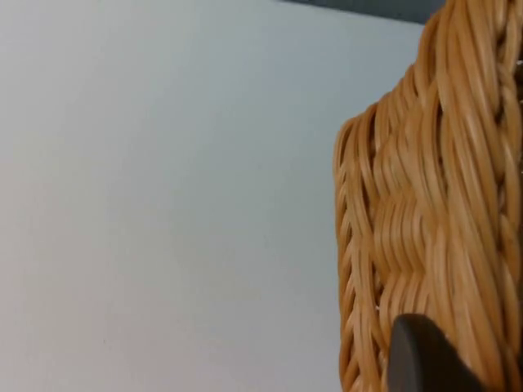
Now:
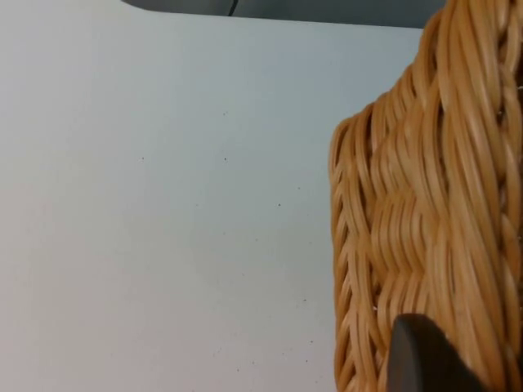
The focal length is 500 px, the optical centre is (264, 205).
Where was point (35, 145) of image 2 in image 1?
[58, 83]
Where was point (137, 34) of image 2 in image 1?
out of view
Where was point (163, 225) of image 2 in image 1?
[158, 165]
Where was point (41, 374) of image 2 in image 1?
[47, 268]
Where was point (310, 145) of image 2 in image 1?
[295, 113]
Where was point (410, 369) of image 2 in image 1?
on the gripper
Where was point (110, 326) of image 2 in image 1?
[105, 240]
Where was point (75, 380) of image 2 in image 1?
[73, 276]
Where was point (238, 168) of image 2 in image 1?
[228, 125]
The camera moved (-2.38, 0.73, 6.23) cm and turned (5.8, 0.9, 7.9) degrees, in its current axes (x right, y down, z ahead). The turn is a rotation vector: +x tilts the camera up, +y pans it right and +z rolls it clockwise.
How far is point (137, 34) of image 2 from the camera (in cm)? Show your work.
In image 1: out of view, so can't triangulate
Estimated depth ~ 38.5 cm
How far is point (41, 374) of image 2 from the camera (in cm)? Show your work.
In image 1: (47, 268)
Lens distortion: small
Without the rotation = (47, 268) rotated by (-5.8, -0.9, -7.9) degrees = (47, 352)
Disparity in y = 352 - 374 = -22 px
Pixels from centre = 352 - 205 = 147 px
Depth = (focal length * move down - pixels from centre * move ahead) / disparity = (500 * 0.73 - 147 * 6.23) / (-22) = (365 - 915.81) / (-22) = -550.81 / (-22) = 25.0 cm
